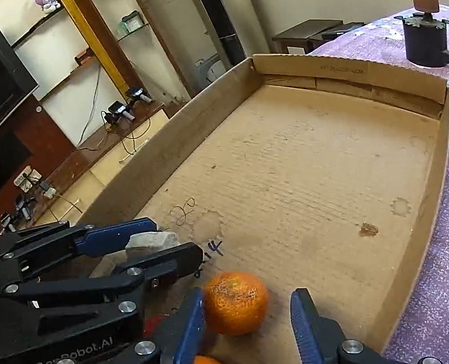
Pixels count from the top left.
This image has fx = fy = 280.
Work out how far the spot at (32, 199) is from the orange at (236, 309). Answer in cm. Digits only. 192.9
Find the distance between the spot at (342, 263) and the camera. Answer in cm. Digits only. 13.6
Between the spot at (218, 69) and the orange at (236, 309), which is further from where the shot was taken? spot at (218, 69)
